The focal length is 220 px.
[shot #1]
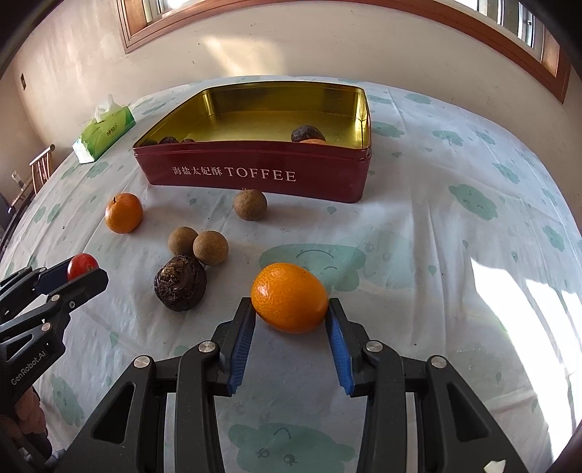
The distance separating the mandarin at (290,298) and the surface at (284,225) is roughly 8 centimeters.
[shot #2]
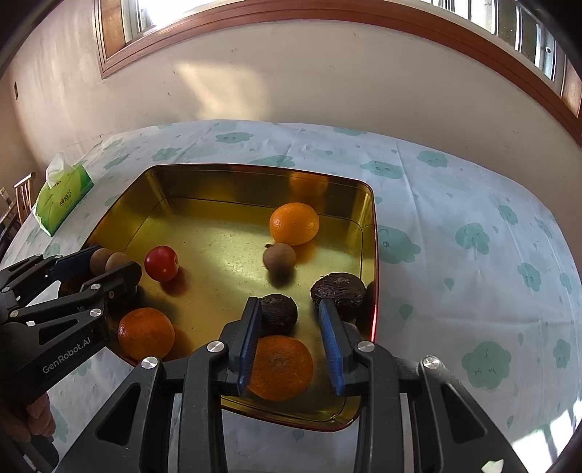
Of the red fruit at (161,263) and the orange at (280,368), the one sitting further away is the red fruit.
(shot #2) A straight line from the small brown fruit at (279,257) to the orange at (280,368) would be 8 centimeters long.
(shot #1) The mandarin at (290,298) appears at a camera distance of 10 centimeters.
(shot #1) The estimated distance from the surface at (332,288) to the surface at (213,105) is 33 centimeters.
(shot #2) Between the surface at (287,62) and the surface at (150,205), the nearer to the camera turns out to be the surface at (150,205).
